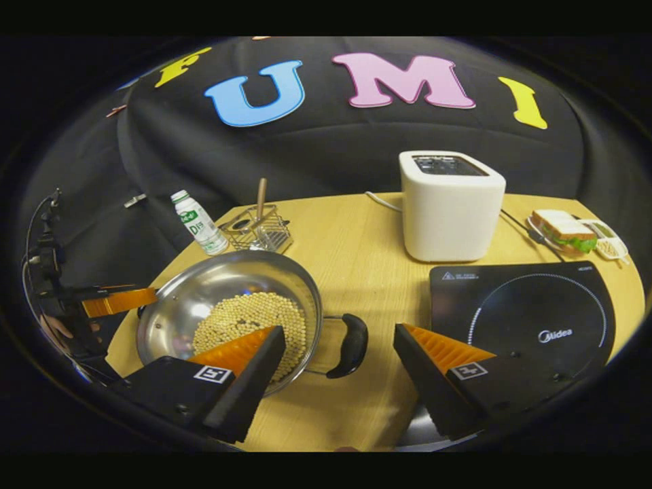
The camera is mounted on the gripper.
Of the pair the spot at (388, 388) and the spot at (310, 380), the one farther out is the spot at (310, 380).
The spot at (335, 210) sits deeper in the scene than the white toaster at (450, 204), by 30.5 cm.
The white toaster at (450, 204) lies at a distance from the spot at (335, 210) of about 32.9 cm.
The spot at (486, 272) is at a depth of 18.6 cm.
